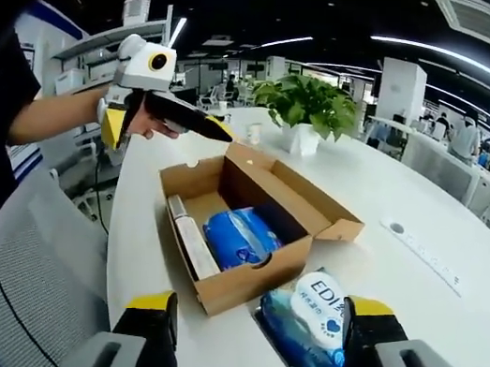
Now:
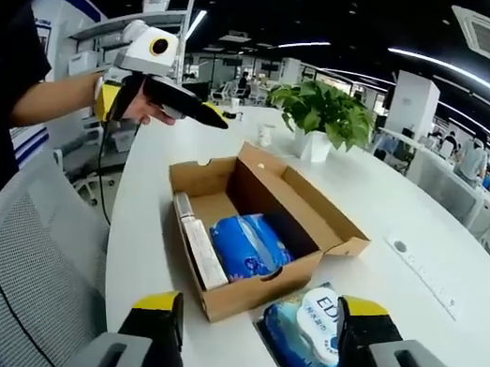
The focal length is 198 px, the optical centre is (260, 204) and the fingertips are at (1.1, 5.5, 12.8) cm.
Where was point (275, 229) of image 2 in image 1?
[265, 219]
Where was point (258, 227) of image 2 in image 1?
[248, 219]
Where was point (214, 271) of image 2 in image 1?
[207, 263]
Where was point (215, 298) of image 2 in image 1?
[209, 287]
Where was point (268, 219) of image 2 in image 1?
[258, 211]
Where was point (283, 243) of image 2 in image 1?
[274, 233]
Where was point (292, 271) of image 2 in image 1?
[284, 258]
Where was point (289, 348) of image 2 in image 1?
[287, 336]
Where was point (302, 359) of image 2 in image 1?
[301, 345]
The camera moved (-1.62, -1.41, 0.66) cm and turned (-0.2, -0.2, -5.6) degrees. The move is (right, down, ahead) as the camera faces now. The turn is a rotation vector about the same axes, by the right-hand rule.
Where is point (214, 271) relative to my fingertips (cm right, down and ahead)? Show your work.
Same point in image 1: (207, 263)
Lens distortion: small
With the camera's turn undone = (207, 263) rotated by (0.2, 0.2, 5.6) degrees = (202, 257)
Shift in y = 257 - 271 = -14 px
Pixels from centre = 257 - 204 = 53 px
Depth = (focal length * move down - pixels from centre * move ahead) / shift = (198 * (-1.41) - 53 * 0.66) / (-14) = (-279.18 - 34.98) / (-14) = -314.16 / (-14) = 22.4 cm
Right of the camera ~ -5.5 cm
Down from the camera ~ 8.0 cm
From the fingertips = (right, down, depth) - fingertips = (-5.5, 8.0, 22.4) - (1.1, 5.5, 12.8) = (-6.6, 2.5, 9.6) cm
Between the fingers? no
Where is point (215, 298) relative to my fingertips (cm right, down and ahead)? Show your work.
Same point in image 1: (209, 287)
Lens distortion: too large to triangulate
Estimated depth ~ 18.2 cm
Right of the camera ~ -4.5 cm
Down from the camera ~ 9.5 cm
From the fingertips = (right, down, depth) - fingertips = (-4.5, 9.5, 18.2) - (1.1, 5.5, 12.8) = (-5.6, 4.0, 5.4) cm
Between the fingers? no
